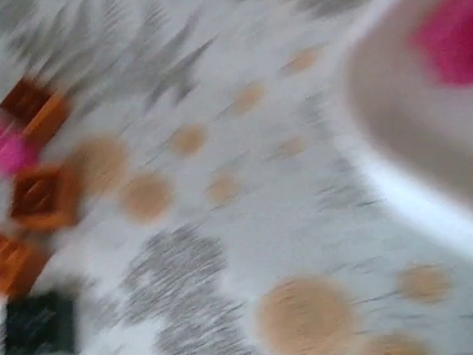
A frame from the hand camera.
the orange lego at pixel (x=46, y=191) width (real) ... 3.6 cm
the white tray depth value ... 21.9 cm
